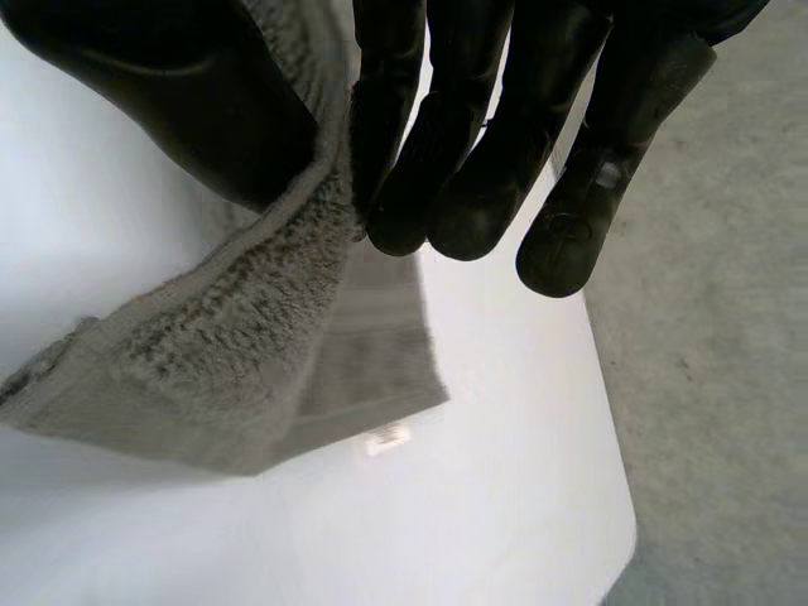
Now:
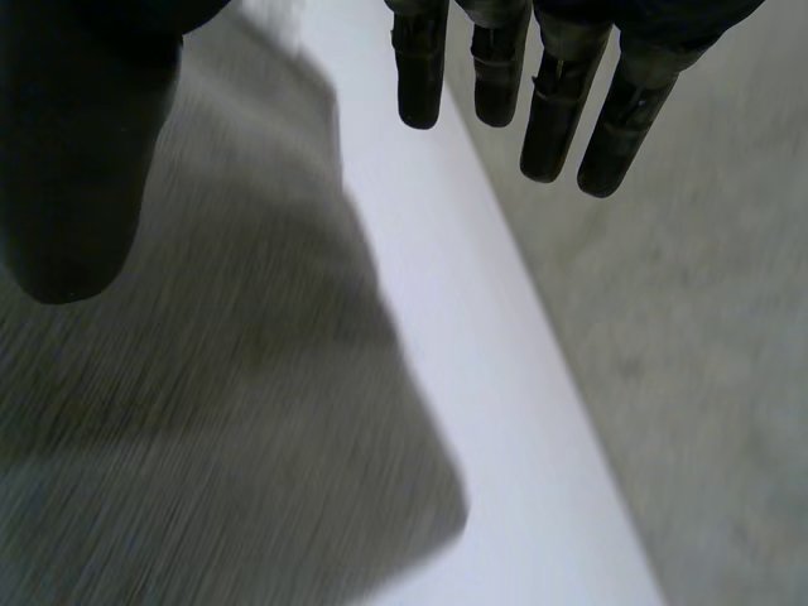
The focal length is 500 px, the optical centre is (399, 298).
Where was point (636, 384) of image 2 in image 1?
[621, 238]
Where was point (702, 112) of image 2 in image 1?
out of view
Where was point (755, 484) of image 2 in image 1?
[702, 325]
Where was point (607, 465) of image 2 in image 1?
[586, 304]
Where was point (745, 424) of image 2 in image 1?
[704, 275]
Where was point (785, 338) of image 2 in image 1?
[755, 201]
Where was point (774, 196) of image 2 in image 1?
[778, 64]
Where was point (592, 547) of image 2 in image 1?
[546, 350]
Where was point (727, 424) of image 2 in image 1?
[690, 275]
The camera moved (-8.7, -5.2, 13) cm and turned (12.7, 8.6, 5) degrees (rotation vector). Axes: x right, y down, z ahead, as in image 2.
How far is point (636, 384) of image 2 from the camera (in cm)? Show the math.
Same point in image 1: (621, 238)
Lens distortion: small
With the camera's turn undone = (621, 238) rotated by (-12.7, -8.6, -5) degrees = (534, 335)
Parallax in x = 534 − 636 = -102 px
Pixels from centre = 534 − 399 = 135 px
Depth = (focal length × move right − pixels from centre × move ahead) ÷ parallax = (500 × (-8.7) − 135 × 13) ÷ (-102) = (-4350 − 1755) ÷ (-102) = -6105 ÷ (-102) = 59.9 cm
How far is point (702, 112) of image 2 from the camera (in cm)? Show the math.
Same point in image 1: out of view, so can't triangulate
Estimated depth ≈ 57.0 cm
